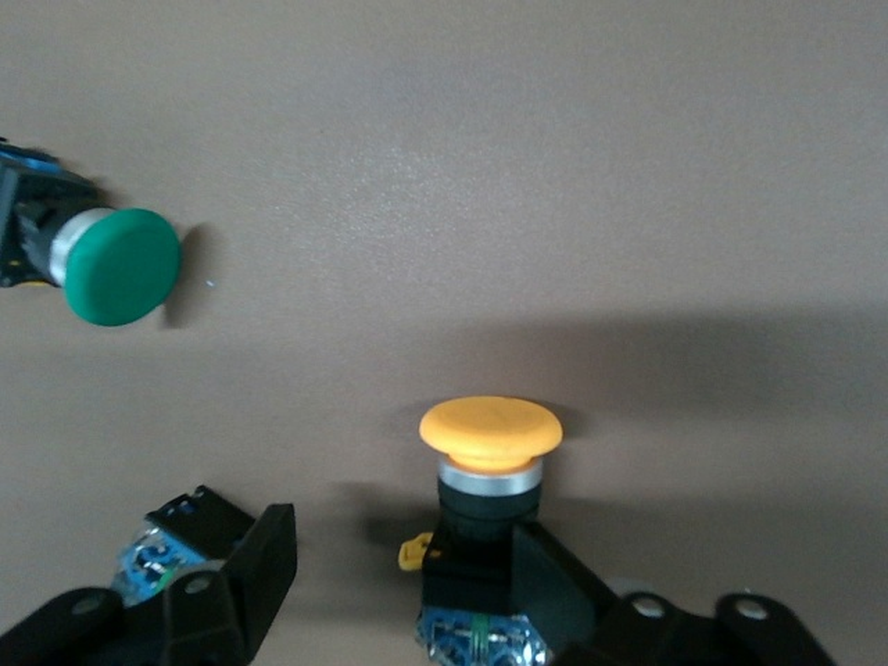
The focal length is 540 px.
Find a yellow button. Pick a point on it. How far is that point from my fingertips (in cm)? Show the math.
Where the fingertips would meet: pixel (412, 530), depth ≈ 16.4 cm
Yellow button: pixel (489, 433), depth ≈ 13.7 cm
Ahead = object depth - fingertip depth = 13.7 - 16.4 = -2.7 cm
Right of the fingertips ≈ 2.1 cm
Down from the fingertips ≈ -3.5 cm
Straight-line distance = sqrt(ahead^2 + right^2 + down^2) = sqrt((-2.7)^2 + 2.1^2 + (-3.5)^2) = 4.9 cm
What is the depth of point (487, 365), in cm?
16.2
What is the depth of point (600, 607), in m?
0.106
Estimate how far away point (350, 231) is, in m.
0.165
